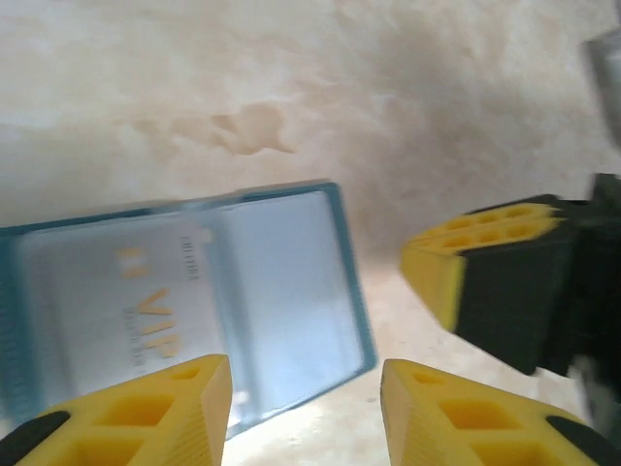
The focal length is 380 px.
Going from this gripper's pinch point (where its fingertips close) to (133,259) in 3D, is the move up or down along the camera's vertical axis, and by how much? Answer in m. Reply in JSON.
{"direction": "up", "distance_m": 0.025}

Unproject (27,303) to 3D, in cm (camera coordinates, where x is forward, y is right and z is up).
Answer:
(12.7, -9.3, -2.3)

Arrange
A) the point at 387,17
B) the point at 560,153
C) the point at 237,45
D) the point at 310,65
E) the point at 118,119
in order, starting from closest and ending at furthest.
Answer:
the point at 118,119 → the point at 237,45 → the point at 310,65 → the point at 387,17 → the point at 560,153

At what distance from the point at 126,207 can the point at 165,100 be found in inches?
2.05

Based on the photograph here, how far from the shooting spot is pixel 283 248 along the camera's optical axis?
18.3 centimetres

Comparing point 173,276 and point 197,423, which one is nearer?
point 197,423

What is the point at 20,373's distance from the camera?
0.410ft

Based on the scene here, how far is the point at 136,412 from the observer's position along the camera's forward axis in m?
0.072

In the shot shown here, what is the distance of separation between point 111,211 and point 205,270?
1.74 inches

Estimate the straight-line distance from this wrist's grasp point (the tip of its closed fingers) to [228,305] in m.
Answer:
0.078

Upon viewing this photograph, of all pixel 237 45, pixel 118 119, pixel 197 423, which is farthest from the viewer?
pixel 237 45

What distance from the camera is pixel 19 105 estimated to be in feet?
0.459

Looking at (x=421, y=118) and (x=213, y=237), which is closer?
(x=213, y=237)

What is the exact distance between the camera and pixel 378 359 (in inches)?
8.54

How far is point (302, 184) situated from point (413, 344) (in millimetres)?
119

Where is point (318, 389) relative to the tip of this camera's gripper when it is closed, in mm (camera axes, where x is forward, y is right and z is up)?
(90, 6, -40)

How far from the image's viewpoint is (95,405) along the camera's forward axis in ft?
0.219

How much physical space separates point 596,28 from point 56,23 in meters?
0.596

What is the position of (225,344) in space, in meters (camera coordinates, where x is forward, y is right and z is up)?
(0.161, -0.033, -0.045)

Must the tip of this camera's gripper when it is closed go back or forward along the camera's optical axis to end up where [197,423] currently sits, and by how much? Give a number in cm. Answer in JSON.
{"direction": "back", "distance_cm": 2.5}

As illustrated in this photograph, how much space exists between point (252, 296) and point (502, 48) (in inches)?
12.96

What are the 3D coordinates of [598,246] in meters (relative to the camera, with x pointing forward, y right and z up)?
(0.124, 0.097, -0.003)

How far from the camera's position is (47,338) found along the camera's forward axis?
0.129 m

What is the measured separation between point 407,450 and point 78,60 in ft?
0.581

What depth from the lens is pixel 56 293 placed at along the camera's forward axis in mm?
131

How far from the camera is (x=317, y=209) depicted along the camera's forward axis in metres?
0.197

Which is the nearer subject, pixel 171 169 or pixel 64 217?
pixel 64 217
